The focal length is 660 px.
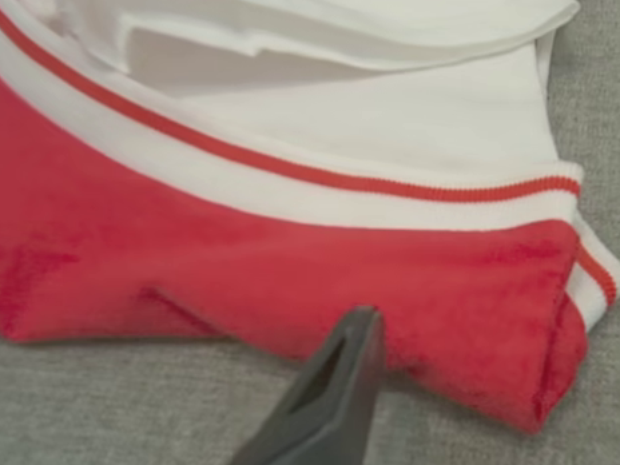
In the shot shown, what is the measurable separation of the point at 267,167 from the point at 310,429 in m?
0.077

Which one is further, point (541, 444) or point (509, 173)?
point (509, 173)

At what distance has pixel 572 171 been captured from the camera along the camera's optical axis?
0.402ft

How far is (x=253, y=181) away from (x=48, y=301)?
1.80 inches

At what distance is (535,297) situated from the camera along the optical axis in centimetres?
10.9

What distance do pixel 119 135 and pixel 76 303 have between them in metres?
0.039

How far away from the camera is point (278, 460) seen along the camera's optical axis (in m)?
0.077

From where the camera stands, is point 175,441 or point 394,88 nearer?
point 175,441

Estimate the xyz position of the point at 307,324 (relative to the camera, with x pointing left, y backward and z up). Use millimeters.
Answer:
(0, -122, -17)

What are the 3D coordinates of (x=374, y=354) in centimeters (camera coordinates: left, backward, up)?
(-1.0, -9.8, -1.8)

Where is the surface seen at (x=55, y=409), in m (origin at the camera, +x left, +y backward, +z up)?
(0.046, -0.138, -0.034)

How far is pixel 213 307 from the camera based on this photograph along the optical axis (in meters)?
0.130

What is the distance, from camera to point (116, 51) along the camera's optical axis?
0.537 feet

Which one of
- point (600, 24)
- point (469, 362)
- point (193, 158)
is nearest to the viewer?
point (469, 362)

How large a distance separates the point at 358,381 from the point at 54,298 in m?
0.078

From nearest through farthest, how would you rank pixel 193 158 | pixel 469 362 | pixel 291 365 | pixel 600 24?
pixel 469 362, pixel 291 365, pixel 193 158, pixel 600 24

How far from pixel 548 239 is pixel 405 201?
3.2cm

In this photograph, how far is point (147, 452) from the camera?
0.127m

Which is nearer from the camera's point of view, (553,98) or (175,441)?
(175,441)

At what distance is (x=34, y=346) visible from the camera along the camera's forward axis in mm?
148

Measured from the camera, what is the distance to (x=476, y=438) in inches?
4.39

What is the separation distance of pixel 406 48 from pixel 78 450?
0.109 metres

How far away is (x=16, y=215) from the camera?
159 mm
